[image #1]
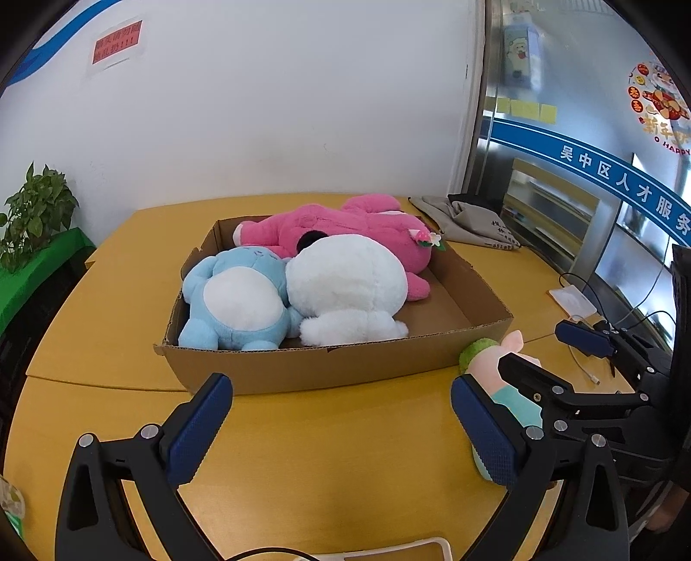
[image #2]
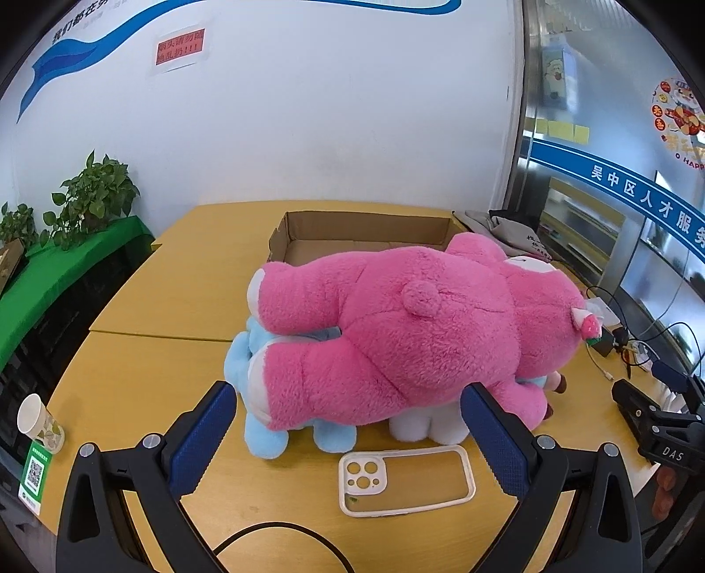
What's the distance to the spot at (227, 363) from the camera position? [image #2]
12.1 inches

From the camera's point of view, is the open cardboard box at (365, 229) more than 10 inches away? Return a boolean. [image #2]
True

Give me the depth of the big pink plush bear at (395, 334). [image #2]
7.3 inches

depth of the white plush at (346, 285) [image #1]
11.8 inches

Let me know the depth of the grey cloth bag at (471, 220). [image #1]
28.5 inches

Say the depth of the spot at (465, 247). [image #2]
10.7 inches

